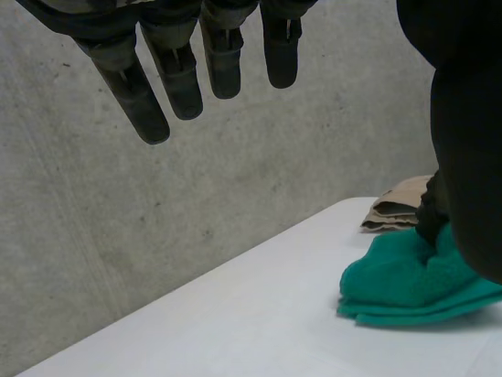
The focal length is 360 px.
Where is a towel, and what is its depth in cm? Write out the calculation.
Pixel: (407, 283)
Endpoints: (420, 237), (434, 321)
Apparent size = √((434 − 420)² + (321 − 237)²) = 85 px
Physical size ≈ 10.3 cm
Distance from the camera = focal length × physical size ÷ apparent size = 360 × 10.3 ÷ 85 = 43.6 cm
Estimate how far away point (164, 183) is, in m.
0.68
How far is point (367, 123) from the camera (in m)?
1.08
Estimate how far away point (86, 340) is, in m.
0.59
